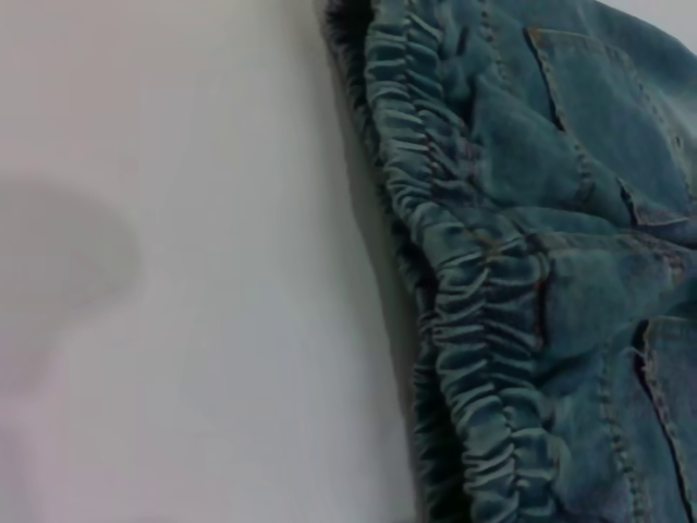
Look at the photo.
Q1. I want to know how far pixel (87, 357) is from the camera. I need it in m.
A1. Approximately 0.165 m

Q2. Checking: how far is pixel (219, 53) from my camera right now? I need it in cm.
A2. Approximately 22.5 cm

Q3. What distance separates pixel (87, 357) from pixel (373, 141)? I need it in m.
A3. Approximately 0.129 m

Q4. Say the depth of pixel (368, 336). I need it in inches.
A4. Approximately 8.7 in

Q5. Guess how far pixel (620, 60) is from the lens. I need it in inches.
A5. Approximately 15.4 in

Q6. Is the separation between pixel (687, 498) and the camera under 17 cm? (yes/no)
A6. No

